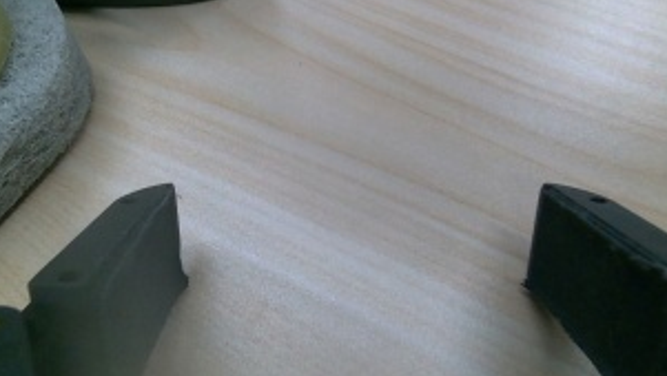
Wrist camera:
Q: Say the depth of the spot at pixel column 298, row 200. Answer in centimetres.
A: 11 centimetres
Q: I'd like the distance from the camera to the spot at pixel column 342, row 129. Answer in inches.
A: 5 inches
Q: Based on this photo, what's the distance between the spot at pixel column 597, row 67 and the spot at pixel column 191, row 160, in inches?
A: 4 inches
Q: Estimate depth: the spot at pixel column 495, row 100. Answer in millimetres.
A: 131 millimetres
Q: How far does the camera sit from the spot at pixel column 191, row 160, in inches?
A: 5 inches
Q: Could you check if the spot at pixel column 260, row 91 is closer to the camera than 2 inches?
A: no
